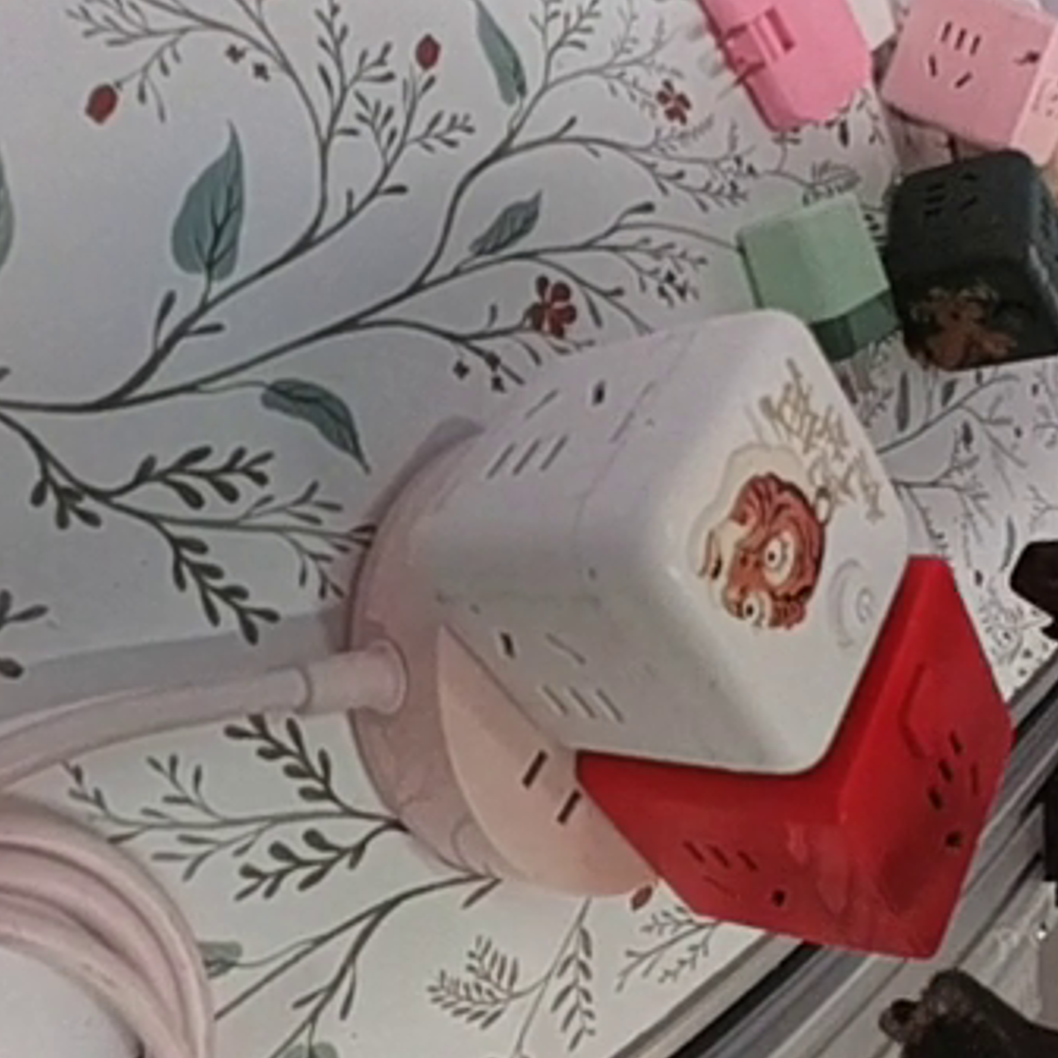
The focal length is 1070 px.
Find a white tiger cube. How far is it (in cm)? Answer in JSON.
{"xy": [662, 546], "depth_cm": 13.7}
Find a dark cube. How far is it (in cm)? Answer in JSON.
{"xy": [977, 256], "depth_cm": 32.3}
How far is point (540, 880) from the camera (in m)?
0.195
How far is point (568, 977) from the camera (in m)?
0.238
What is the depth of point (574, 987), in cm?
23.8
